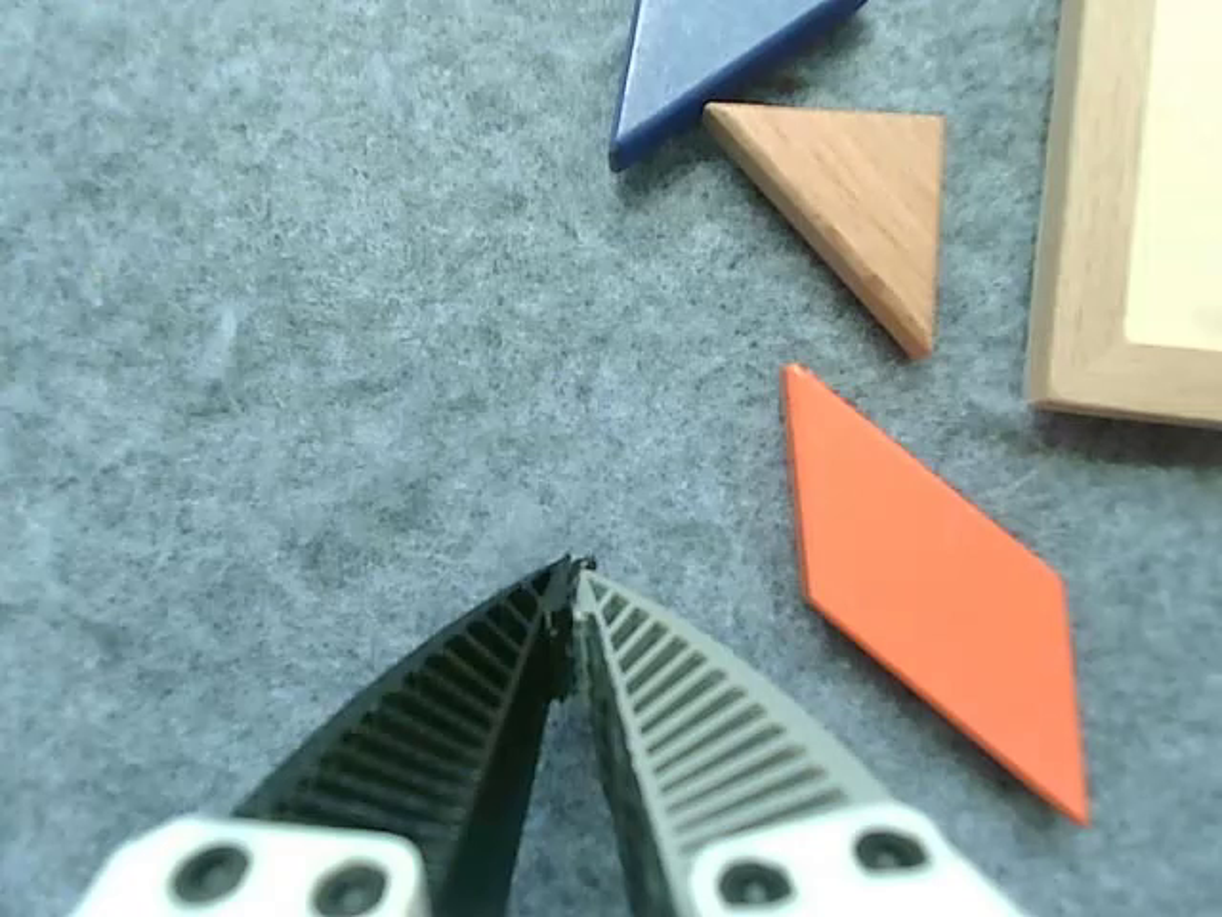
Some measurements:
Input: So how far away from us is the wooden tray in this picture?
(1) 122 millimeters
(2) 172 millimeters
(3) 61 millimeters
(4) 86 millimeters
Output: 1
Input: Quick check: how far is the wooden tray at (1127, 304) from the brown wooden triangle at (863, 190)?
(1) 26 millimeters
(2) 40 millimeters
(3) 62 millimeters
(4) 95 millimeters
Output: 2
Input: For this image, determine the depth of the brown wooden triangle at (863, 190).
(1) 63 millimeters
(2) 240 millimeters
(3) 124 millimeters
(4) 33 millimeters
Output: 3
